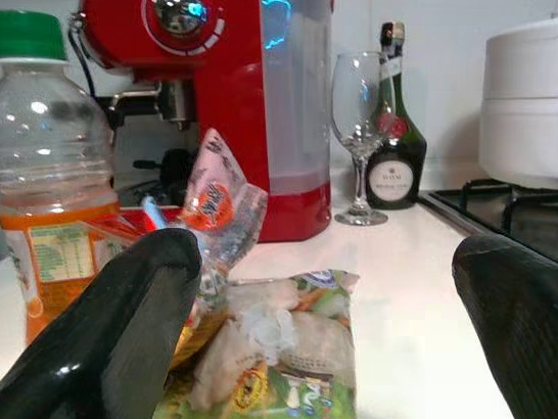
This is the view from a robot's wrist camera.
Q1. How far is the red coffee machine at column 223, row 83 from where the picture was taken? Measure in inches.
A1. about 16.5in

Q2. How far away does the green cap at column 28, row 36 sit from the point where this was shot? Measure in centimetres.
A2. about 18.8cm

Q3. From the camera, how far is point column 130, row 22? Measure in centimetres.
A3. about 40.2cm

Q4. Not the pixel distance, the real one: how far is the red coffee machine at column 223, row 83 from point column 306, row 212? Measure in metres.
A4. about 0.161m

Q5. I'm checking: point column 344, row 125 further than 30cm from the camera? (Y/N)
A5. Y

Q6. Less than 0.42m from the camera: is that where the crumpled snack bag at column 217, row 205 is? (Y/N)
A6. Y

